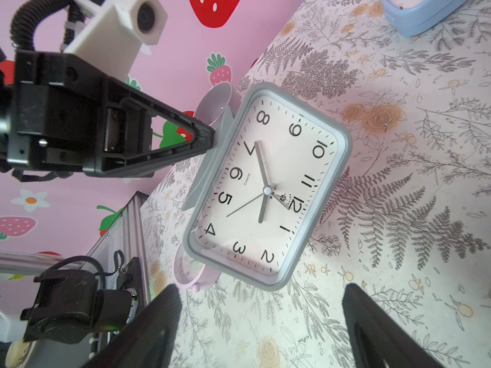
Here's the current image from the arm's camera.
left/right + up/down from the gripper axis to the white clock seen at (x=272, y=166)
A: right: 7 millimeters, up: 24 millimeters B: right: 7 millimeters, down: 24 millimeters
A: right: 7 millimeters, up: 24 millimeters
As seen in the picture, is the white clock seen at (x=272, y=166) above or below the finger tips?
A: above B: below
A: above
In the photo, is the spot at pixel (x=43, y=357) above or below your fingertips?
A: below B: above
A: below
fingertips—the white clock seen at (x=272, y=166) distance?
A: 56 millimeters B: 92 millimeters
B: 92 millimeters
